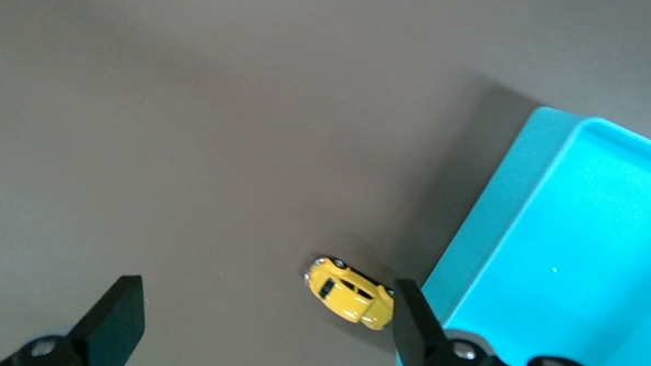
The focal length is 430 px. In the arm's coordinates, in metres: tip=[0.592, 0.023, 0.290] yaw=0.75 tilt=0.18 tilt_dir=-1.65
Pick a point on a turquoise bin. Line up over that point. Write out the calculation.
Turquoise bin: at (544, 271)
Spot straight below the gripper: (325, 123)
Offset right in the image ≈ 0.237 m
Offset up in the image ≈ -0.158 m
Image right, in the arm's axes = (cos(yaw), sin(yaw)) = (cos(0.75), sin(0.75)) = (0.732, 0.682)
Image up, in the arm's axes = (-sin(yaw), cos(yaw)) = (-0.682, 0.732)
Move = offset right · image right + offset up · image up = 0.237 · (0.732, 0.682) + (-0.158) · (-0.682, 0.732) = (0.281, 0.046) m
Target = tip + move = (0.592, 0.023) + (0.281, 0.046) = (0.873, 0.069) m
Length of the move = √(0.281² + 0.046²) = 0.285 m
Lined up before the move (within 0.02 m)? 0.285 ≥ 0.02, so no
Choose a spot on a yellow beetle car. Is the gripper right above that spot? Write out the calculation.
Yellow beetle car: at (348, 291)
Spot straight below the gripper: (325, 123)
Offset right in the image ≈ 0.028 m
Offset up in the image ≈ -0.178 m
Image right, in the arm's axes = (cos(yaw), sin(yaw)) = (cos(0.75), sin(0.75)) = (0.732, 0.682)
Image up, in the arm's axes = (-sin(yaw), cos(yaw)) = (-0.682, 0.732)
Move = offset right · image right + offset up · image up = 0.028 · (0.732, 0.682) + (-0.178) · (-0.682, 0.732) = (0.142, -0.111) m
Target = tip + move = (0.592, 0.023) + (0.142, -0.111) = (0.734, -0.088) m
Length of the move = √(0.142² + (-0.111)²) = 0.180 m
Lined up (within 0.02 m)? 0.180 ≥ 0.02, so no
